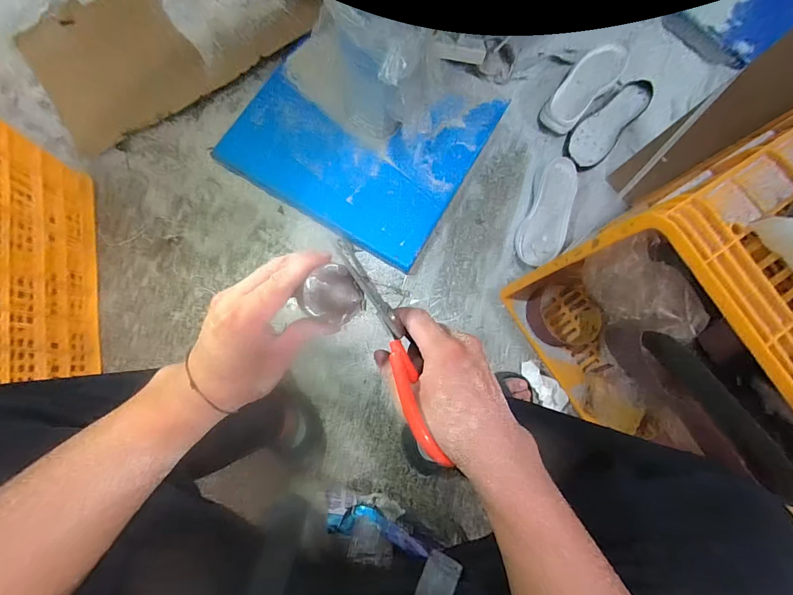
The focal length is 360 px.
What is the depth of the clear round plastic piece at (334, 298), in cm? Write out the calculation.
Edge pixels: (311, 272), (350, 320)
Physical size across the view ~ 4.5 cm
Apparent size = sqrt((350 - 311)**2 + (320 - 272)**2) = 62 px
Depth = focal length * physical size / apparent size = 360 * 4.5 / 62 = 26.1 cm
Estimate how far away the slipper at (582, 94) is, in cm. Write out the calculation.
Edge pixels: (622, 45), (543, 127)
Physical size across the view ~ 27.5 cm
Apparent size = sqrt((622 - 543)**2 + (127 - 45)**2) = 114 px
Depth = focal length * physical size / apparent size = 360 * 27.5 / 114 = 86.8 cm
